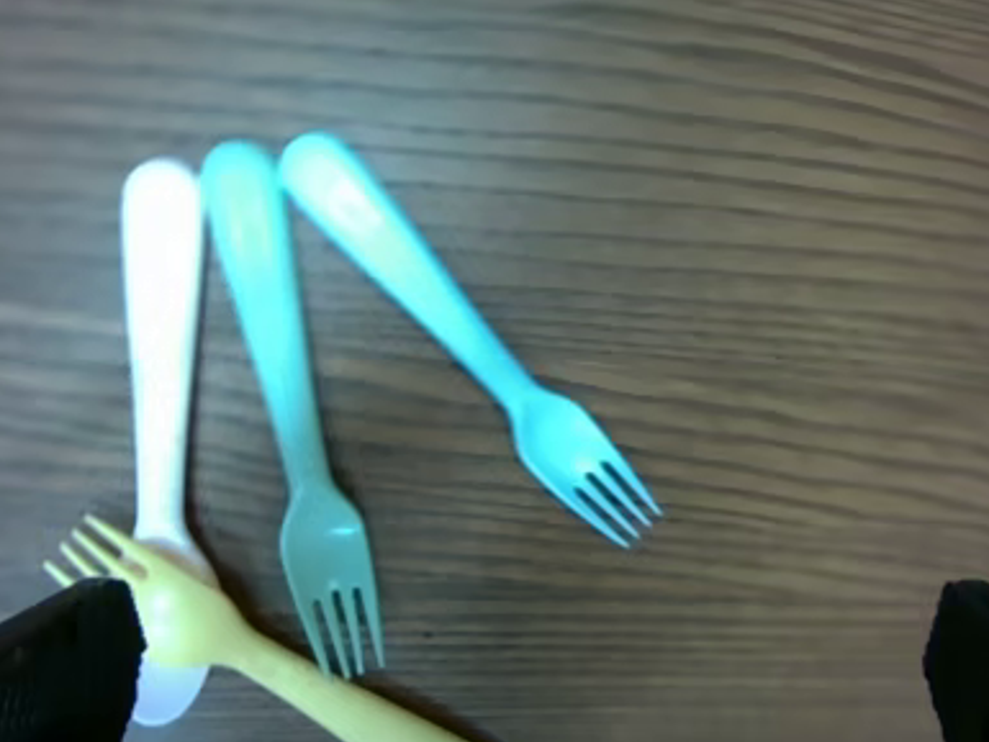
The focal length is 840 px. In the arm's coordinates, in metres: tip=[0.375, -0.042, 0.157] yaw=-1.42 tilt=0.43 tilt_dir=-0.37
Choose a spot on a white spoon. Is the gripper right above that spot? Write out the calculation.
White spoon: pixel (160, 216)
Where the gripper would land: (402, 409)
Offset right in the image ~ -0.069 m
Offset up in the image ~ 0.058 m
Image right, in the arm's axes = (cos(yaw), sin(yaw)) = (cos(-1.42), sin(-1.42)) = (0.150, -0.989)
Image up, in the arm's axes = (-sin(yaw), cos(yaw)) = (0.989, 0.150)
Move = offset right * image right + offset up * image up = -0.069 * (0.150, -0.989) + 0.058 * (0.989, 0.150) = (0.047, 0.077) m
New position = tip + move = (0.375, -0.042) + (0.047, 0.077) = (0.422, 0.035) m
Length of the move = sqrt(0.047**2 + 0.077**2) = 0.090 m
Lined up (within 0.02 m)? 0.090 >= 0.02, so no
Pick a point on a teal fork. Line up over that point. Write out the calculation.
Teal fork: pixel (319, 537)
Where the gripper would land: (402, 409)
Offset right in the image ~ -0.026 m
Offset up in the image ~ -0.037 m
Image right, in the arm's axes = (cos(yaw), sin(yaw)) = (cos(-1.42), sin(-1.42)) = (0.150, -0.989)
Image up, in the arm's axes = (-sin(yaw), cos(yaw)) = (0.989, 0.150)
Move = offset right * image right + offset up * image up = -0.026 * (0.150, -0.989) + (-0.037) * (0.989, 0.150) = (-0.040, 0.020) m
New position = tip + move = (0.375, -0.042) + (-0.040, 0.020) = (0.335, -0.022) m
Length of the move = sqrt((-0.040)**2 + 0.020**2) = 0.045 m
Lined up to begin with (within 0.02 m)? 0.045 >= 0.02, so no
